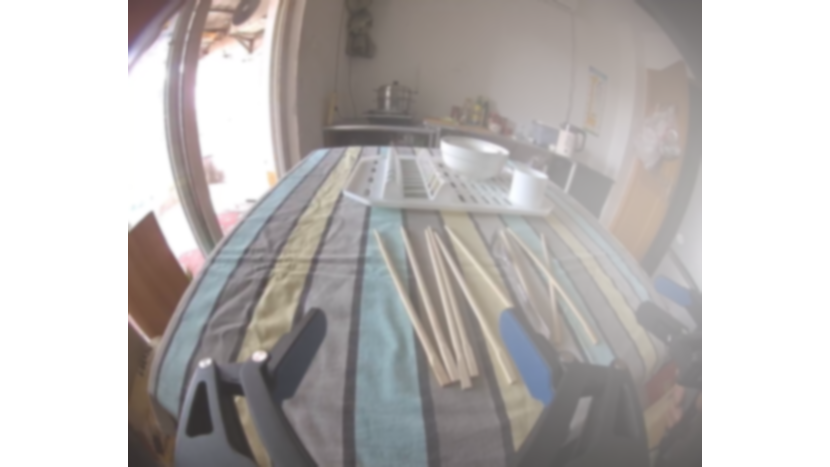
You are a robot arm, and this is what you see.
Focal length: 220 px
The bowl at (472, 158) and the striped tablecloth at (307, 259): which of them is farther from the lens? bowl
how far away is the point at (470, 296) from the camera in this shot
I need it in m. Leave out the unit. 0.20
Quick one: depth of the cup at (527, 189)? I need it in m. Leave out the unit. 0.34
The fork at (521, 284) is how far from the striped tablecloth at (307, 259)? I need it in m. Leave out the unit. 0.23
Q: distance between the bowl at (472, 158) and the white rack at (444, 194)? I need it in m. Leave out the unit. 0.12
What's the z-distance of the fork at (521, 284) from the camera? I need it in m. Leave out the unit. 0.22
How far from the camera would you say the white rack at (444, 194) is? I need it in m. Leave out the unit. 0.33
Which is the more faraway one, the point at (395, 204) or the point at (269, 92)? point at (269, 92)
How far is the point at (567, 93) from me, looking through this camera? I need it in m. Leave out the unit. 1.16
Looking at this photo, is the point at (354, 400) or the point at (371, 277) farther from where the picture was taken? point at (371, 277)
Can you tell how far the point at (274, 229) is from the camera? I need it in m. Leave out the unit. 0.26
